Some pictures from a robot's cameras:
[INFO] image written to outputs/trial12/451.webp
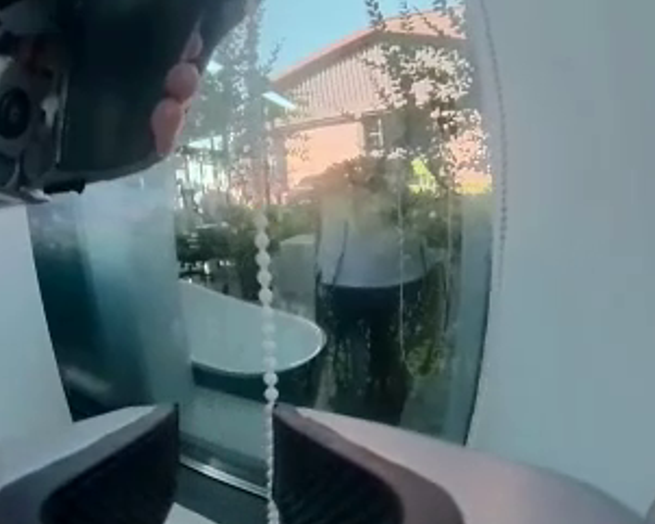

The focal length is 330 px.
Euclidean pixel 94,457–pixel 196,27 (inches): 5.8
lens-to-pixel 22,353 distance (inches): 20.1
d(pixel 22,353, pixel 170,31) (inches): 30.8
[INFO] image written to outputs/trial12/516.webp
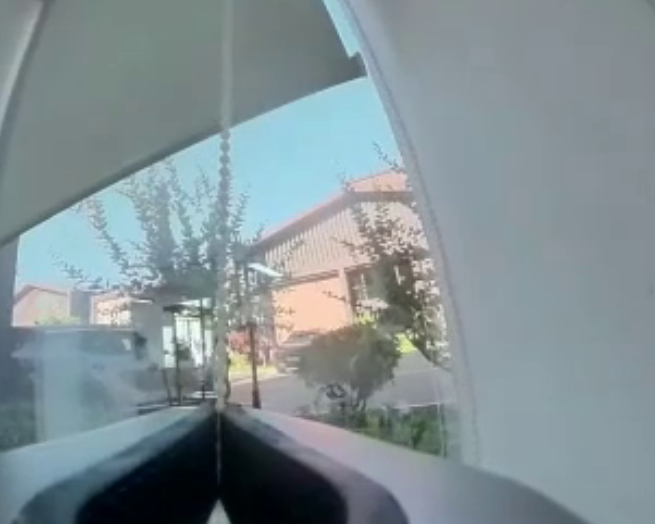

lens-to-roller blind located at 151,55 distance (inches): 14.5
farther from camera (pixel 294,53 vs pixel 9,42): pixel 9,42
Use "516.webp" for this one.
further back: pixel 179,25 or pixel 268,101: pixel 179,25
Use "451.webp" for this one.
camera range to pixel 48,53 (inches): 3.4
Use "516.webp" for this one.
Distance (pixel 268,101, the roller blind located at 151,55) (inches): 9.5
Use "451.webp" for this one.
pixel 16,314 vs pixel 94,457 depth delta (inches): 17.3
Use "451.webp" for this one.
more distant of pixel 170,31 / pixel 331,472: pixel 170,31
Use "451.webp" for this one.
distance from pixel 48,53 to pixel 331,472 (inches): 6.9
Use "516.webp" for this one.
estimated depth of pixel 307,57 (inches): 11.7
